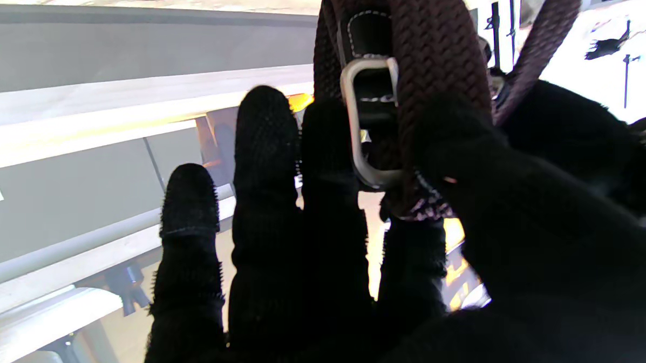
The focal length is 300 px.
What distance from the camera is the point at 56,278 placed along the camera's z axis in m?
0.294

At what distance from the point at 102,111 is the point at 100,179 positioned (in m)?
0.077

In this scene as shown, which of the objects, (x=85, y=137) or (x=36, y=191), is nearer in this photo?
(x=36, y=191)

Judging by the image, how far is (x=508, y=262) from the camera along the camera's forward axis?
0.053m

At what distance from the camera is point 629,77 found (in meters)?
2.463

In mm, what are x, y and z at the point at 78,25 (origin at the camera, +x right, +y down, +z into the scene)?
(-271, -174, 319)

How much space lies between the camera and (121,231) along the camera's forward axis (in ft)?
1.091

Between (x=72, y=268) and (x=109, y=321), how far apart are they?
70 millimetres

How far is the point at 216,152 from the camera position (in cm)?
40.9

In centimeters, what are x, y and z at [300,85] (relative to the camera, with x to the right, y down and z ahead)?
(-3.9, -16.8, 51.4)

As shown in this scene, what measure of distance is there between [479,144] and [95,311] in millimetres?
403

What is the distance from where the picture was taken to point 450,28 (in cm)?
9.5

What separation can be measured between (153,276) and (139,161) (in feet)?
0.459

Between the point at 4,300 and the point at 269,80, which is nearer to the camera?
the point at 4,300

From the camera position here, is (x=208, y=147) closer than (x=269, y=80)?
Yes

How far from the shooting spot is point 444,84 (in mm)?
92

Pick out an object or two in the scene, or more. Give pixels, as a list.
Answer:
- silver buckle [368,125]

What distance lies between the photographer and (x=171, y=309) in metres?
0.093
